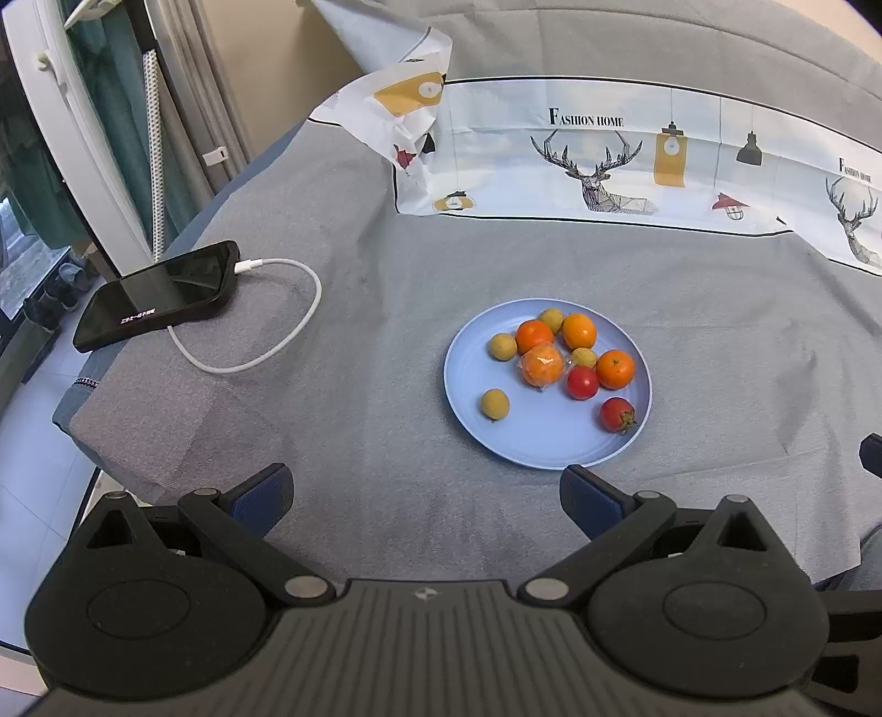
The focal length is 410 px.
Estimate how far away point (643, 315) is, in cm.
42.2
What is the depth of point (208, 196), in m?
0.745
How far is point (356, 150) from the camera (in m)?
0.448
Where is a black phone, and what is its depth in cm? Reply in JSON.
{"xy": [188, 287], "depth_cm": 26.5}
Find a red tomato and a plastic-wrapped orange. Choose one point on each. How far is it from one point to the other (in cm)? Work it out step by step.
Red tomato: pixel (583, 384), depth ≈ 34.9 cm
Plastic-wrapped orange: pixel (543, 362), depth ≈ 35.9 cm
Difference in the image plane ≈ 4.1 cm
Depth difference = 35.9 - 34.9 = 1.0 cm
Distance = sqrt(difference in the image plane^2 + depth difference^2) = sqrt(4.1^2 + 1.0^2) = 4.2 cm
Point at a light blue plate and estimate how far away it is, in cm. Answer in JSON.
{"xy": [549, 432], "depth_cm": 34.6}
